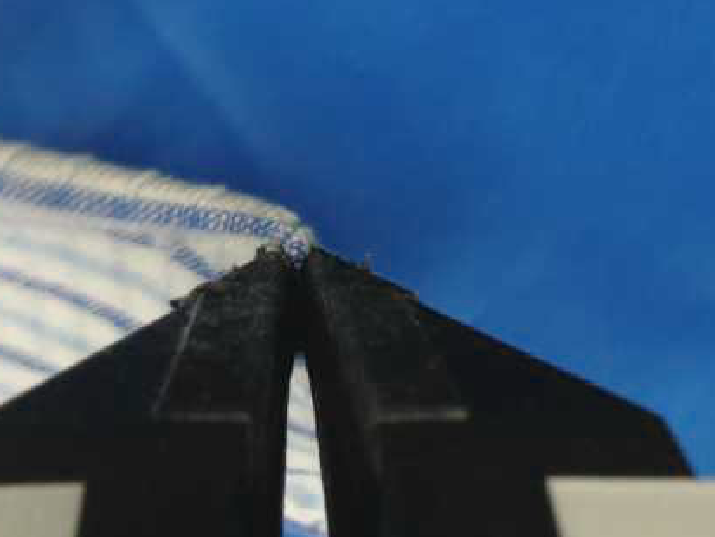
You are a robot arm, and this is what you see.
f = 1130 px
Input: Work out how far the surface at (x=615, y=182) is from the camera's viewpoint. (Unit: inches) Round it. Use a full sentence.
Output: In camera coordinates, the surface at (x=615, y=182) has a depth of 13 in.
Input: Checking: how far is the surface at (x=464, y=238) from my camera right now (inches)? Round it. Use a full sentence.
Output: The photo places the surface at (x=464, y=238) at a depth of 13 in.
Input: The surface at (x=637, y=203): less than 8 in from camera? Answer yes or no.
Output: no
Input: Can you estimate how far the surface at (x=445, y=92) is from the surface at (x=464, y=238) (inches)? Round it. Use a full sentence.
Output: The estimated distance from the surface at (x=445, y=92) to the surface at (x=464, y=238) is 2 in.
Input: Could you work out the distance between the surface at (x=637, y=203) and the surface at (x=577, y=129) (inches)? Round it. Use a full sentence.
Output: Taking depth into account, the surface at (x=637, y=203) and the surface at (x=577, y=129) are 1 in apart.
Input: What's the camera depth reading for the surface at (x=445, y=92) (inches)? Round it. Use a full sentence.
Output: The surface at (x=445, y=92) has a depth from the camera of 13 in.
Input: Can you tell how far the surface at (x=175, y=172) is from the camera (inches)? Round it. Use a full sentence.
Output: The depth at the surface at (x=175, y=172) is 13 in.
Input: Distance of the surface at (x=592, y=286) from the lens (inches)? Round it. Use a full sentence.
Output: By my estimate, the surface at (x=592, y=286) is 13 in from the camera.
